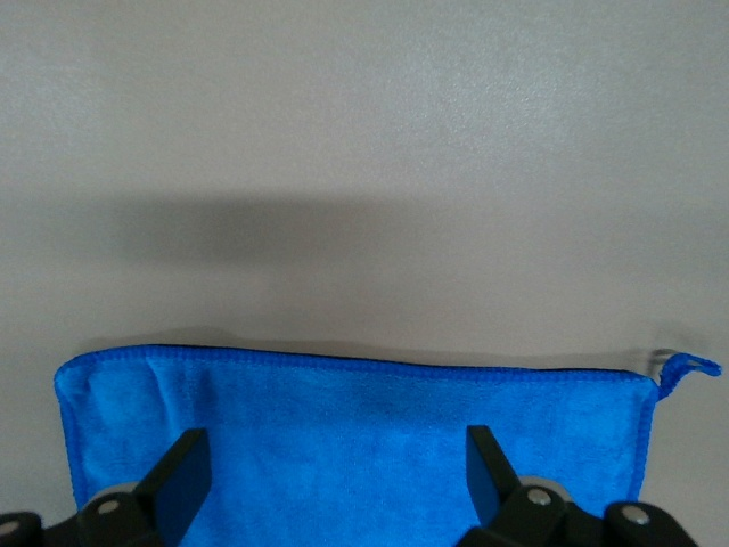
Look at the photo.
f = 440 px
[request] Given the surface at <30, 516> and the small loop tag at <684, 367>, return the one farther from the camera.
[reply] The small loop tag at <684, 367>
[request] The surface at <47, 421>: less than 550 millimetres from camera?
[reply] Yes
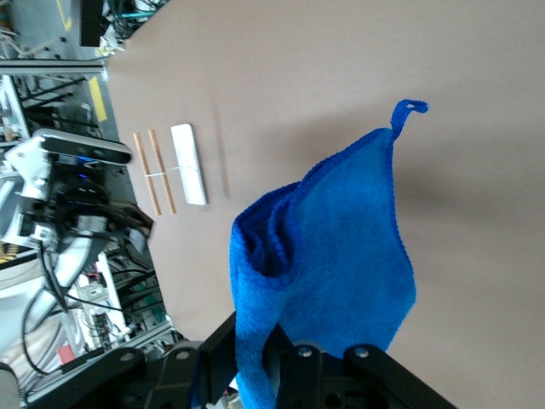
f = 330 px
[request] Given the towel at <332, 256> and the white tray at <188, 164>, return the one farther from the camera.
[reply] The white tray
[request] The surface at <312, 299>: less than 80 millimetres from camera?
[reply] No
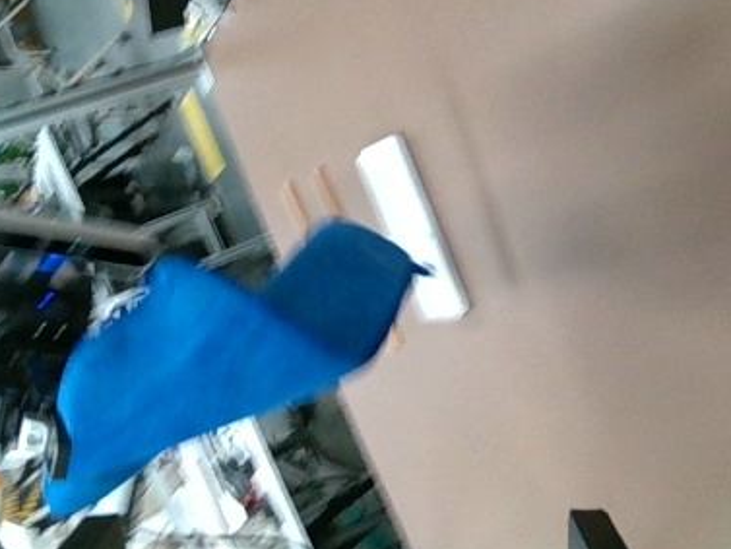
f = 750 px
[request] Given the surface at <109, 328> and the surface at <260, 28>, return the one farther from the camera.
[reply] The surface at <260, 28>
[request] The towel at <227, 367>: less than 180 millimetres from camera?
[reply] No
